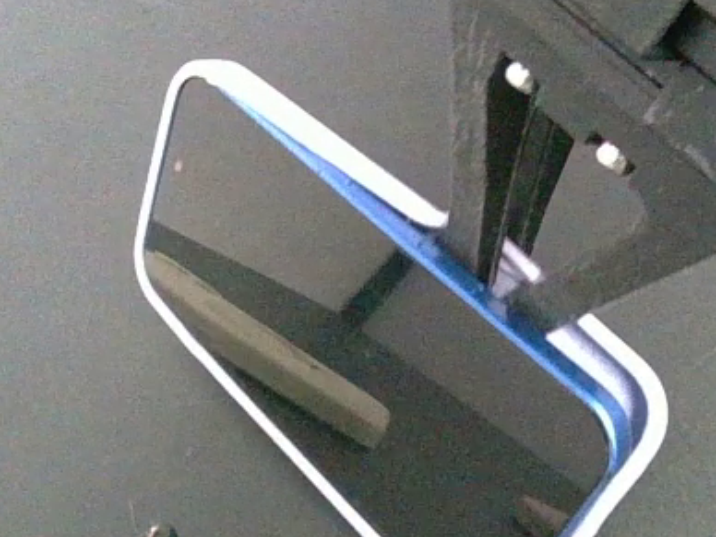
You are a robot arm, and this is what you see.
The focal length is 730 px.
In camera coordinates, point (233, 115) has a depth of 18.8 cm.
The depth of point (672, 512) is 17.2 cm.
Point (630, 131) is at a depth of 10.4 cm.
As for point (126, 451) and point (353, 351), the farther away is point (126, 451).
